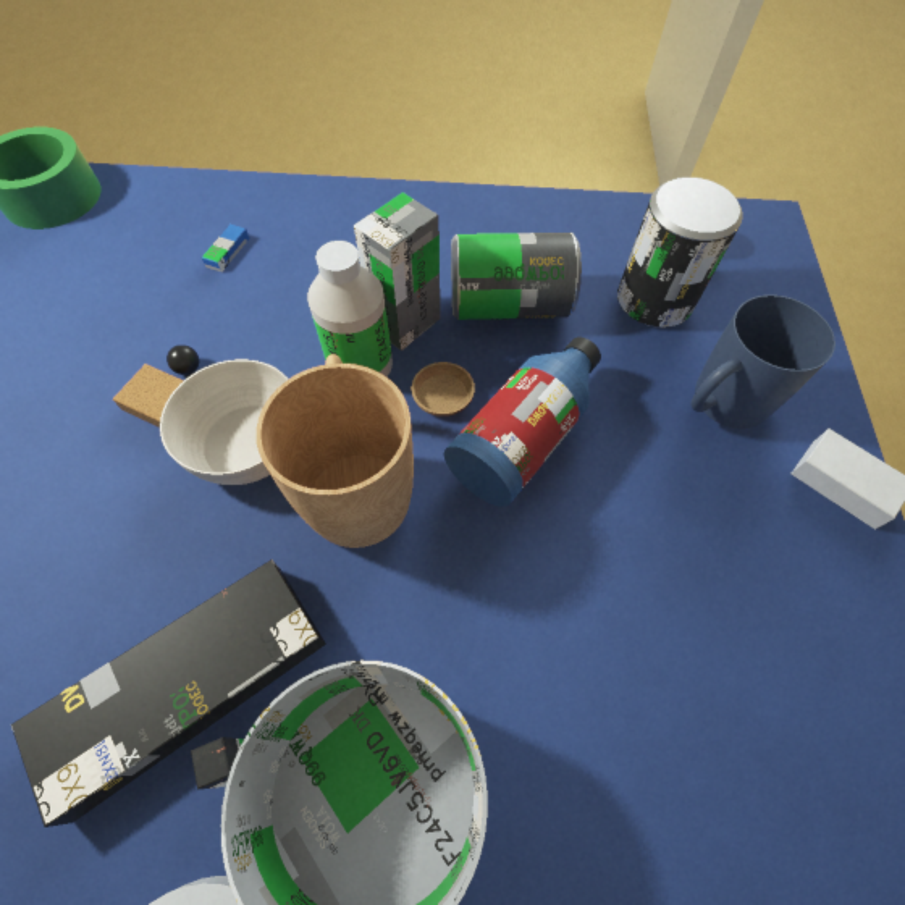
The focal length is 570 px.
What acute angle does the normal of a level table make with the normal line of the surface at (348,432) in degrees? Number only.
85
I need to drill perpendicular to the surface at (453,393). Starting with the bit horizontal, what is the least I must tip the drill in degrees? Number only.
90
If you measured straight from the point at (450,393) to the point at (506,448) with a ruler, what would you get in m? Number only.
0.113
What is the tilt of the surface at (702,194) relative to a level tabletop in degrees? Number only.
0
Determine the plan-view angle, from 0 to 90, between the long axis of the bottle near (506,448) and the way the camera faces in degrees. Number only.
38
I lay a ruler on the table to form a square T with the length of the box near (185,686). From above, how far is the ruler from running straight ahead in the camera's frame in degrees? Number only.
36
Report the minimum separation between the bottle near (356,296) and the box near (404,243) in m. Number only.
0.006
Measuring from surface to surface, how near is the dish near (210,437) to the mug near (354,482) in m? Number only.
0.010
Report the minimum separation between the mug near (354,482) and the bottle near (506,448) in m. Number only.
0.026
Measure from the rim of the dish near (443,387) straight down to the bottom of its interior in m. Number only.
0.009
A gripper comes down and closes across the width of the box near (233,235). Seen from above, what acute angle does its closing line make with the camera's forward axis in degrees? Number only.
69
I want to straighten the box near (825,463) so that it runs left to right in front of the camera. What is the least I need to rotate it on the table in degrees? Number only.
43
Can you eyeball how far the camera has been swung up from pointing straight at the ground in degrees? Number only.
29
